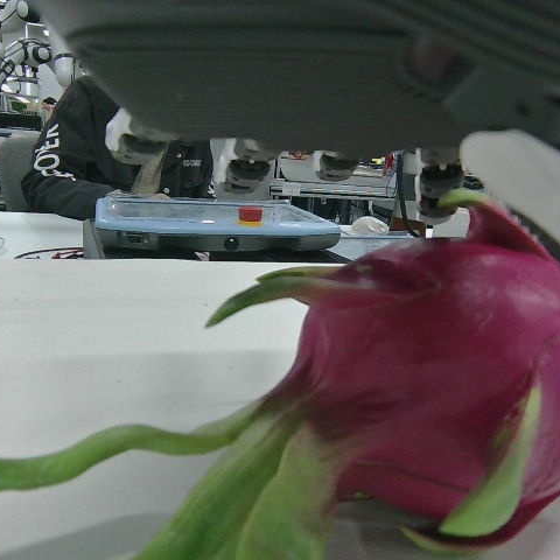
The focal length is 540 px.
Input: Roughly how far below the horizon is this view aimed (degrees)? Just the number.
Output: 16
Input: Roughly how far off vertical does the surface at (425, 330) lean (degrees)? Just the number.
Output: 28
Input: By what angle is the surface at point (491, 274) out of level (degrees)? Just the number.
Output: 29
